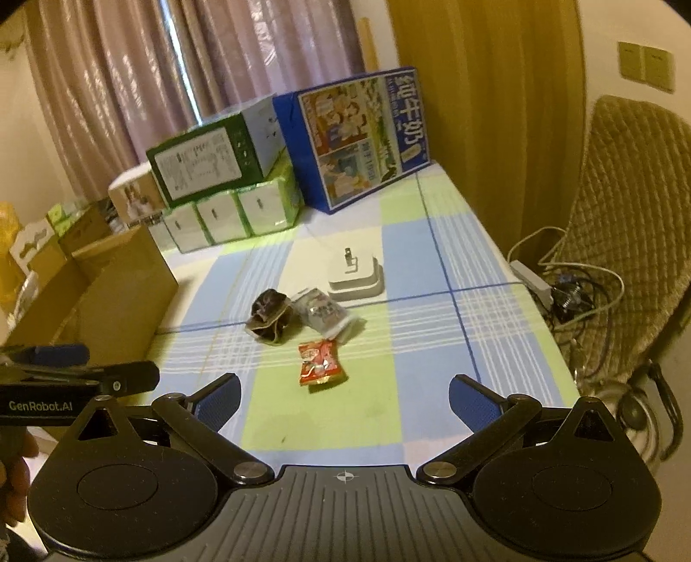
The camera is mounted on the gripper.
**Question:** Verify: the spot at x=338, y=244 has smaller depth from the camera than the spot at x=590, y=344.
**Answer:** Yes

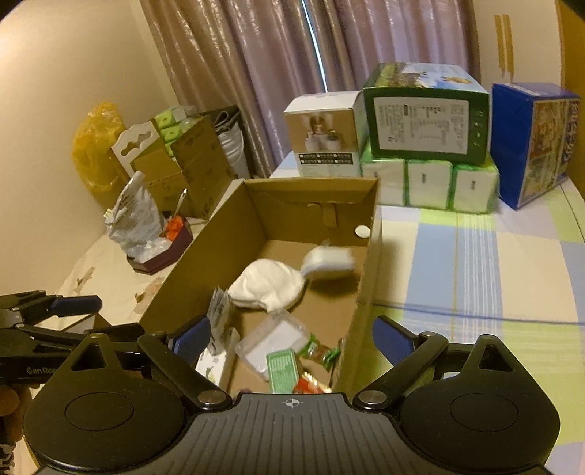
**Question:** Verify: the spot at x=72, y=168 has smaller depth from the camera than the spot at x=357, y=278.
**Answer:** No

